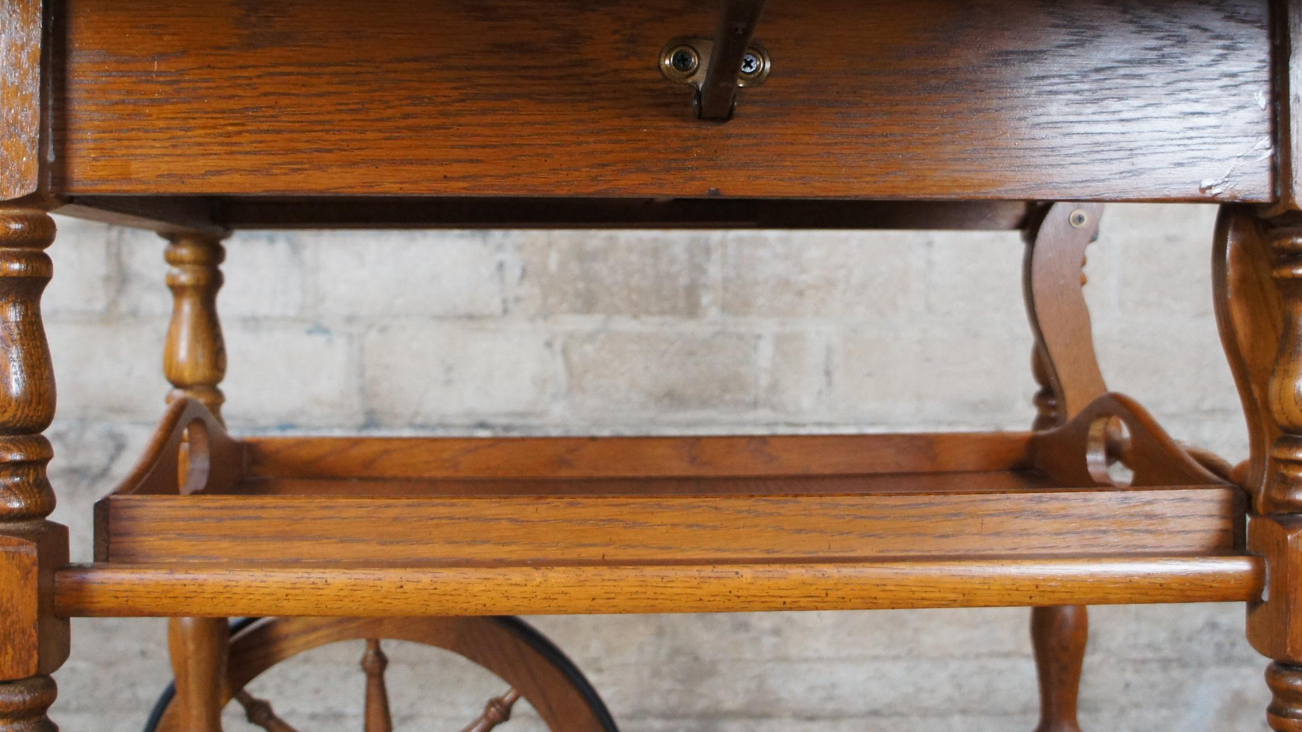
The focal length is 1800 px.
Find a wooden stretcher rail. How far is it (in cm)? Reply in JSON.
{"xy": [654, 586], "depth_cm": 74.9}
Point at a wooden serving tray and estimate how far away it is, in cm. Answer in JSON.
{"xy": [665, 526], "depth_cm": 77.3}
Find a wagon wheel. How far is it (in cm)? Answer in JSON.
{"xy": [452, 636], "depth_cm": 112.9}
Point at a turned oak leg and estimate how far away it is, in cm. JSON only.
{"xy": [4, 532], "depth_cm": 74.5}
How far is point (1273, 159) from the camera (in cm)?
79.1
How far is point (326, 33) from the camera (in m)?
0.758
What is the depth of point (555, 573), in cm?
74.5
